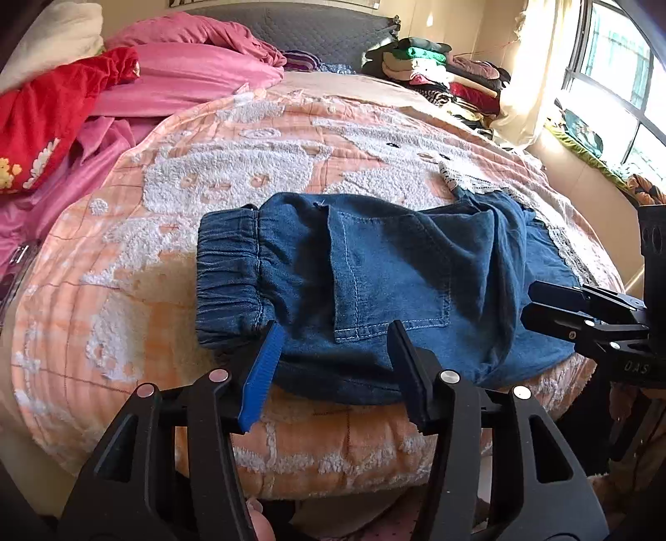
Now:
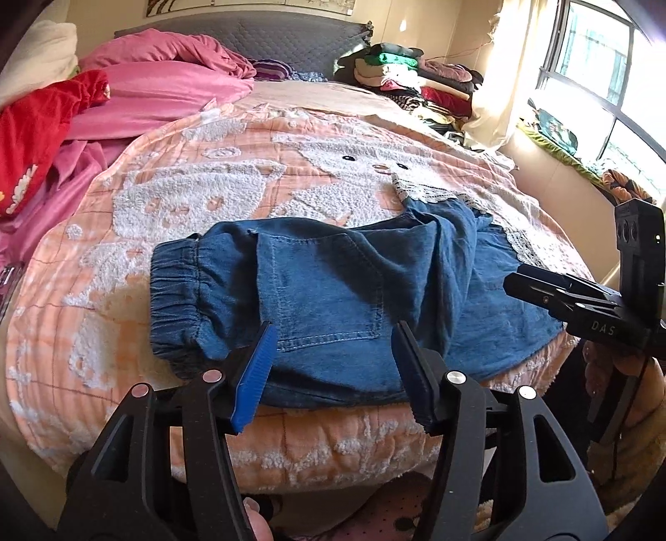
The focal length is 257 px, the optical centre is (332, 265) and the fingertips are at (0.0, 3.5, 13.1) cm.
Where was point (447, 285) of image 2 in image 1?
[508, 275]
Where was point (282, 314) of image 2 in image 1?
[358, 297]
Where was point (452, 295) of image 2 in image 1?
[513, 285]
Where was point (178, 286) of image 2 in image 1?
[234, 261]
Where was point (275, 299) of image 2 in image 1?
[351, 279]
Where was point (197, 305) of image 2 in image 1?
[257, 286]
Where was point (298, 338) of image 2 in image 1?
[373, 325]
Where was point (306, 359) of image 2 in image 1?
[386, 348]
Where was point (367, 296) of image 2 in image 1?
[435, 282]
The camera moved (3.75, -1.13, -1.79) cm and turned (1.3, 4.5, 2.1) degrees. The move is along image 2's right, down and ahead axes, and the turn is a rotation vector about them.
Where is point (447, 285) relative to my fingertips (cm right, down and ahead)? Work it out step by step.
Match in image 1: (508, 275)
Lens distortion: too large to triangulate
Depth ~ 22.9 cm
Right of the camera ~ 11.1 cm
Down from the camera ~ 2.0 cm
From the fingertips = (right, down, depth) - fingertips = (11.1, 2.0, 22.9) - (0.0, 3.5, 13.1) = (11.1, -1.5, 9.8) cm
Between the fingers? no
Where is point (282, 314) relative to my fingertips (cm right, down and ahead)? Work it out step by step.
Match in image 1: (358, 297)
Lens distortion: small
Corrected for the turn = (358, 297) rotated by (-1.3, -4.5, -2.1) degrees = (339, 302)
Shift in x = 339 - 282 = 57 px
Pixels from centre = 339 - 332 = 7 px
Depth = (focal length * move right - pixels from centre * move ahead) / shift = (257 * 3.75 - 7 * (-1.79)) / 57 = (963.75 - (-12.53)) / 57 = 976.28 / 57 = 17.1 cm
Right of the camera = (x - centre x) * depth / focal length = (282 - 332) * 17.1 / 257 = -3.3 cm
Down from the camera = (y - centre y) * depth / focal length = (314 - 265) * 17.1 / 257 = 3.3 cm
From the fingertips = (right, down, depth) - fingertips = (-3.3, 3.3, 17.1) - (0.0, 3.5, 13.1) = (-3.3, -0.2, 4.0) cm
Between the fingers? no
